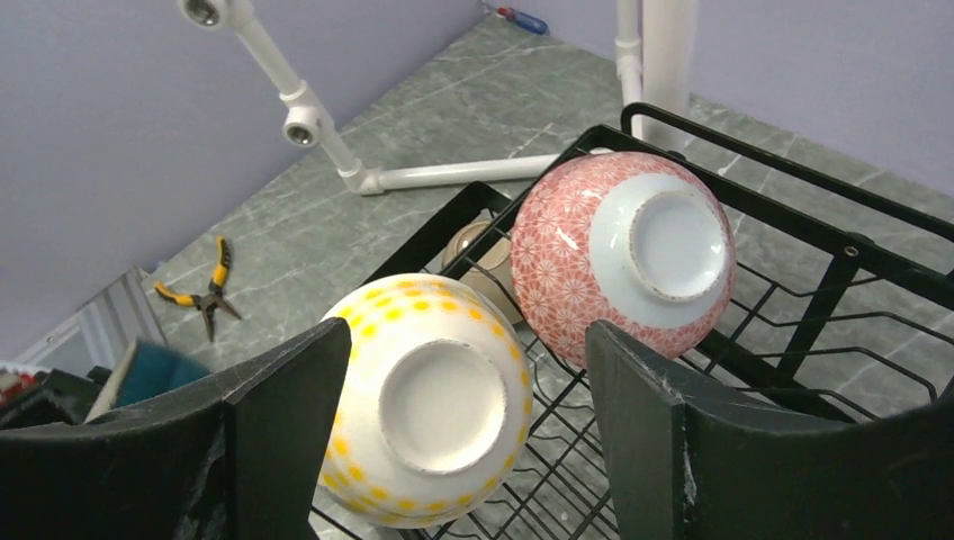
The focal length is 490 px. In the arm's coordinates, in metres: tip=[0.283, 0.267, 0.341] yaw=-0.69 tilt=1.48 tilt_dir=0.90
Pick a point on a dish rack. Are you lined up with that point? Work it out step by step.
Dish rack: at (551, 503)
Spot straight below the gripper: (515, 406)
Offset right in the image ≈ -0.022 m, ignoring height (the point only appears right of the landing spot because of the viewpoint)
Offset up in the image ≈ 0.003 m
Image right, in the arm's axes = (cos(yaw), sin(yaw)) = (cos(-0.69), sin(-0.69)) = (0.771, -0.637)
Image up, in the arm's axes = (-sin(yaw), cos(yaw)) = (0.637, 0.771)
Move = offset right · image right + offset up · image up = -0.022 · (0.771, -0.637) + 0.003 · (0.637, 0.771) = (-0.015, 0.016) m
Goal = tip + move = (0.283, 0.267) + (-0.015, 0.016) = (0.268, 0.283) m
Length of the move = √((-0.015)² + 0.016²) = 0.022 m
Lined up (within 0.02 m)? 0.022 ≥ 0.02, so no
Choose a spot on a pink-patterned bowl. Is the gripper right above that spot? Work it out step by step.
Pink-patterned bowl: at (624, 246)
Spot straight below the gripper: (515, 406)
Offset right in the image ≈ 0.054 m
Offset up in the image ≈ 0.052 m
Image right, in the arm's axes = (cos(yaw), sin(yaw)) = (cos(-0.69), sin(-0.69)) = (0.771, -0.637)
Image up, in the arm's axes = (-sin(yaw), cos(yaw)) = (0.637, 0.771)
Move = offset right · image right + offset up · image up = 0.054 · (0.771, -0.637) + 0.052 · (0.637, 0.771) = (0.075, 0.006) m
Goal = tip + move = (0.283, 0.267) + (0.075, 0.006) = (0.358, 0.273) m
Length of the move = √(0.075² + 0.006²) = 0.075 m
Lined up (within 0.02 m)? 0.075 ≥ 0.02, so no
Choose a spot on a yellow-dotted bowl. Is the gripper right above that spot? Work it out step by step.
Yellow-dotted bowl: at (432, 419)
Spot straight below the gripper: (515, 406)
Offset right in the image ≈ -0.031 m
Offset up in the image ≈ -0.008 m
Image right, in the arm's axes = (cos(yaw), sin(yaw)) = (cos(-0.69), sin(-0.69)) = (0.771, -0.637)
Image up, in the arm's axes = (-sin(yaw), cos(yaw)) = (0.637, 0.771)
Move = offset right · image right + offset up · image up = -0.031 · (0.771, -0.637) + (-0.008) · (0.637, 0.771) = (-0.029, 0.014) m
Goal = tip + move = (0.283, 0.267) + (-0.029, 0.014) = (0.254, 0.281) m
Length of the move = √((-0.029)² + 0.014²) = 0.032 m
Lined up (within 0.02 m)? 0.032 ≥ 0.02, so no
